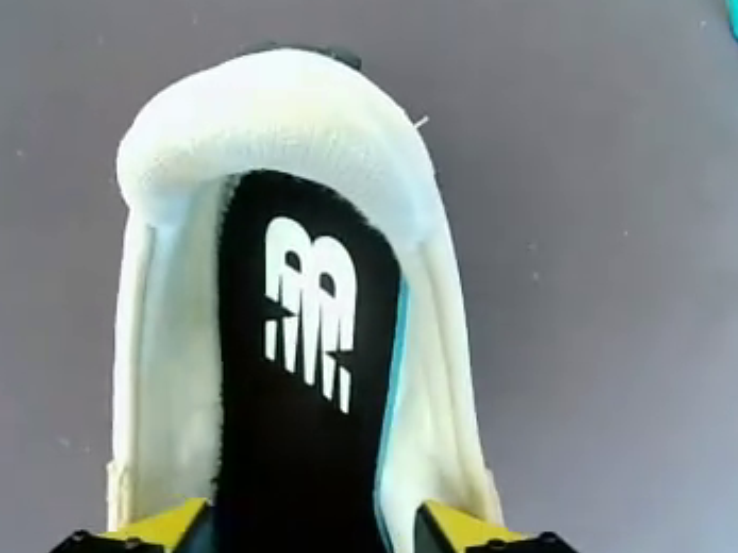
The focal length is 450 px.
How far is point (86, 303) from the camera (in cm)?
17.2
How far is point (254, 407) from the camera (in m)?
0.147
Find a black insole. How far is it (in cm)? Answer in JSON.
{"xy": [303, 551], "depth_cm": 14.1}
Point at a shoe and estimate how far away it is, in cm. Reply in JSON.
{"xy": [294, 369], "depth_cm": 14.2}
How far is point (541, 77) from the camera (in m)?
0.147
